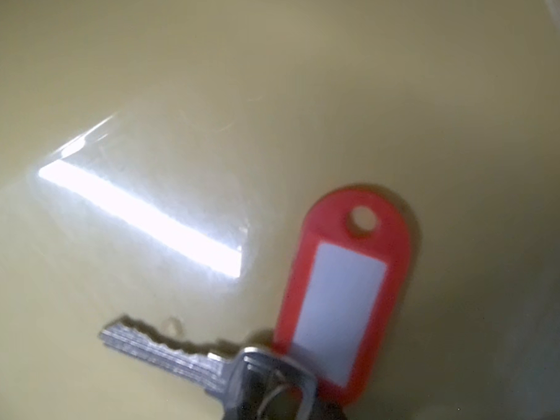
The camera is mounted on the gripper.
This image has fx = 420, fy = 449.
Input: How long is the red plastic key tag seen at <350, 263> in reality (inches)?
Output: It comes to about 1.6 inches.
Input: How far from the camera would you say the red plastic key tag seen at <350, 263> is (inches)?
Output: That's 3.5 inches.
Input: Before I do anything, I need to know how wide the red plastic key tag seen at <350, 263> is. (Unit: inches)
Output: Around 0.9 inches across.
